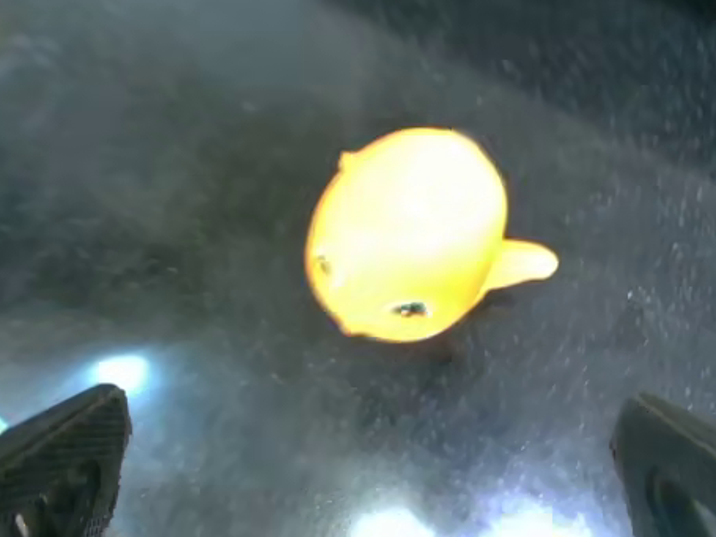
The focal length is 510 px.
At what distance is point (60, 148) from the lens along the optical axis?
334 mm

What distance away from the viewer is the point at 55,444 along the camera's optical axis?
0.077 metres

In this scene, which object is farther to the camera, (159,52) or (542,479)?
(159,52)

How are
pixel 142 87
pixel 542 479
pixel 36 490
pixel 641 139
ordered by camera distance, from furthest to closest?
pixel 142 87
pixel 641 139
pixel 542 479
pixel 36 490

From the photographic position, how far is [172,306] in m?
0.295

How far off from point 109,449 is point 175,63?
310 mm

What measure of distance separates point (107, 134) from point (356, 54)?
0.564 ft

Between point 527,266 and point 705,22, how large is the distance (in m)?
0.177

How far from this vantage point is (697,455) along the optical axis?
7.7 centimetres

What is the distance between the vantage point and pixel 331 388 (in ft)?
0.894

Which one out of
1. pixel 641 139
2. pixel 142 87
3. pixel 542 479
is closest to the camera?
pixel 542 479

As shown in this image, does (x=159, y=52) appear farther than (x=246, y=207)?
Yes

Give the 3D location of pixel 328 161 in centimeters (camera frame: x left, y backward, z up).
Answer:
(1.8, -30.6, 6.4)

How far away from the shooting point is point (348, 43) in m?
0.325

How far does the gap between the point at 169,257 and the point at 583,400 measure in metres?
0.242

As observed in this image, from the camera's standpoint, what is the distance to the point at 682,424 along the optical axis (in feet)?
0.271

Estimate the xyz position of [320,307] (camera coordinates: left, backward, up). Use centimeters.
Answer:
(2.1, -28.4, -2.2)

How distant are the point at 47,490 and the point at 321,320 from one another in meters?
0.208

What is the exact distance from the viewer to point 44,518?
3.28 inches

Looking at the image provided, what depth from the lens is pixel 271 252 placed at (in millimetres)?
296

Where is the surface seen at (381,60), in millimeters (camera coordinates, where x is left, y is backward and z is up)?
(-14, -318, 130)

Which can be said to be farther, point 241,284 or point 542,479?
point 241,284

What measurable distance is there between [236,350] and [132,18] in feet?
0.822
